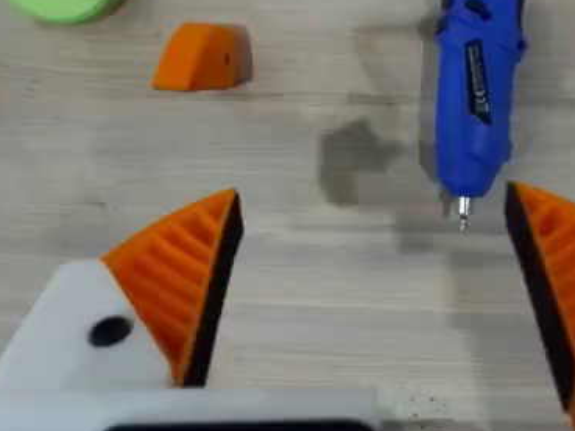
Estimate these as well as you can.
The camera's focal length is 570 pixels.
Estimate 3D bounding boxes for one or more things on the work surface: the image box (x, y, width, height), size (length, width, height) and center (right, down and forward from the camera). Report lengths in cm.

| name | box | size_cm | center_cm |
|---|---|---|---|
| orange plastic piece | [153, 23, 89, 69] | [3.7, 2.9, 8.9] | [-4.6, -9.5, 34.2] |

